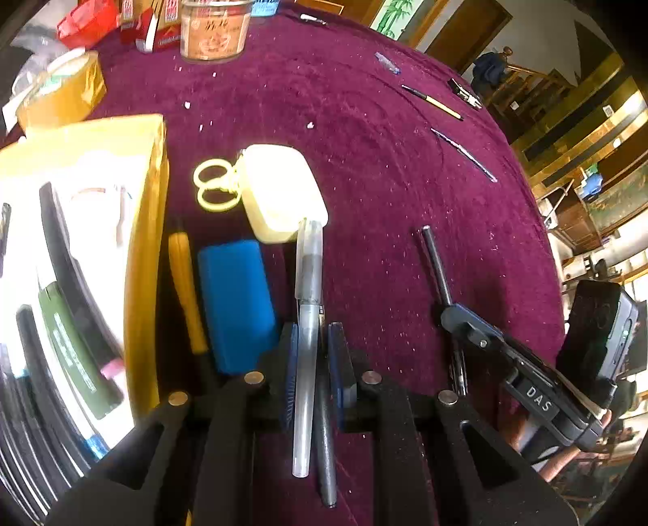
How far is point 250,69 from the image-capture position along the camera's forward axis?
203 millimetres

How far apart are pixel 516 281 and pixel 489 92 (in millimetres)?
3248

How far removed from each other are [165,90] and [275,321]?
9.21 inches

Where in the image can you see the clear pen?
(307,324)

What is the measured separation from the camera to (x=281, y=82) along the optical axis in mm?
207

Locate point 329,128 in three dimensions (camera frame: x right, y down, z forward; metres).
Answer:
(0.015, -0.124, 0.201)

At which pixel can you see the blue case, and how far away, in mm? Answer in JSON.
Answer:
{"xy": [237, 304], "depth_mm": 117}

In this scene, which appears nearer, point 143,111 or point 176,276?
point 176,276

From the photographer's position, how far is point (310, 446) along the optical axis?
0.354 feet

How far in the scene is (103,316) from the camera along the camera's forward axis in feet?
0.31

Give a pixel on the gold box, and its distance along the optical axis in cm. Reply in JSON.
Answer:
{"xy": [146, 243], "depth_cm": 9.4}

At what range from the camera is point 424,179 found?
220 mm

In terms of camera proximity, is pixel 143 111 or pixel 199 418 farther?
pixel 143 111

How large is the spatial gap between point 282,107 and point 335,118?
0.05 m

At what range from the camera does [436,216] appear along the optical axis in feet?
0.68

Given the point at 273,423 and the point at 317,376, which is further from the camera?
the point at 317,376

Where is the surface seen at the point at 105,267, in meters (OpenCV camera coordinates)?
(-0.112, 0.001, 0.102)

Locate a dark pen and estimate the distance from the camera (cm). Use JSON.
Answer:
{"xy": [326, 437], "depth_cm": 10.8}

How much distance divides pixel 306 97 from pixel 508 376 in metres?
0.29

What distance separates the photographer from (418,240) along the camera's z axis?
18.8 cm

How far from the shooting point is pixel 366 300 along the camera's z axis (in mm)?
156
